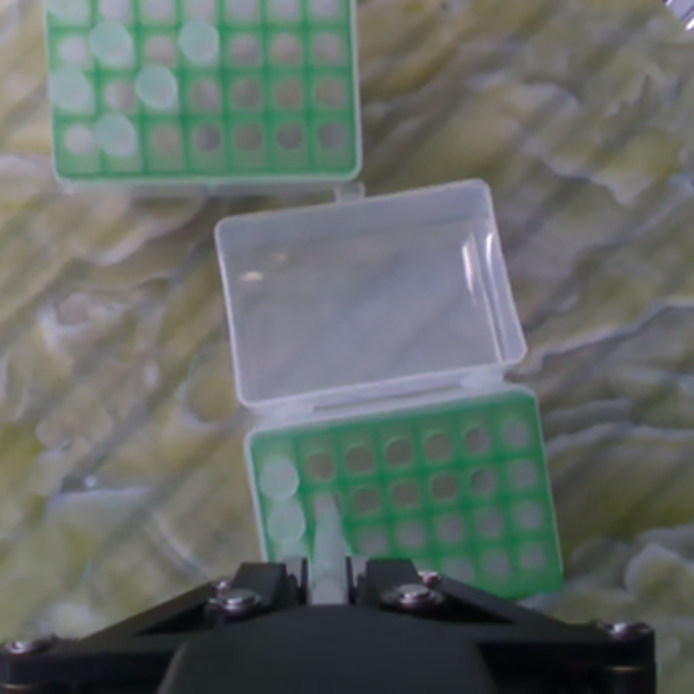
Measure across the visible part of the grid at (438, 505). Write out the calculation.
Real size ≈ 12.1 cm
Opposite edges: (262, 535), (548, 487)
Size in the image = √((548 − 262)² + (535 − 487)²) = 290 px
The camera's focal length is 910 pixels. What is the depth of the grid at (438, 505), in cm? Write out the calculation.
Distance = focal length × real size ÷ size in the image = 910 × 12.1 ÷ 290 = 38.0 cm
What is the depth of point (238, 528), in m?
0.515
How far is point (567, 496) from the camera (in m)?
0.524
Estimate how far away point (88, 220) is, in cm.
50.1
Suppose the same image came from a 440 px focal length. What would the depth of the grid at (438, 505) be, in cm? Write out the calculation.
Distance = focal length × real size ÷ size in the image = 440 × 12.1 ÷ 290 = 18.4 cm
